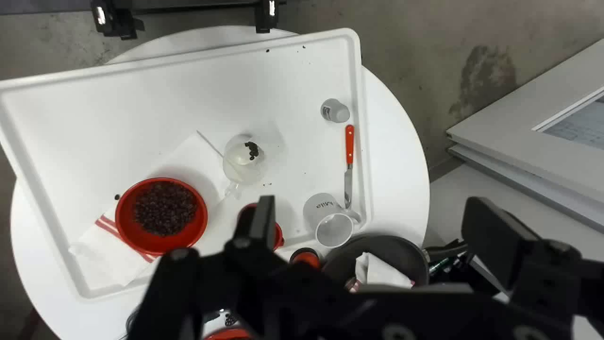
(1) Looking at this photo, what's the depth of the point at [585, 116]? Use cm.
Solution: Estimated at 129.9 centimeters.
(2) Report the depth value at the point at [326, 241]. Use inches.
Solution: It's about 28.4 inches away.
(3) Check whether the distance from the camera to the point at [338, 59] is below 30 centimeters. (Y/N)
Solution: N
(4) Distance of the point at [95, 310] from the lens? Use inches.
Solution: I'd estimate 29.5 inches.
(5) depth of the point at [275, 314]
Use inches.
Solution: Its depth is about 3.8 inches.
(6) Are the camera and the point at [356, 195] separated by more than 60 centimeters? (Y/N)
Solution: Y
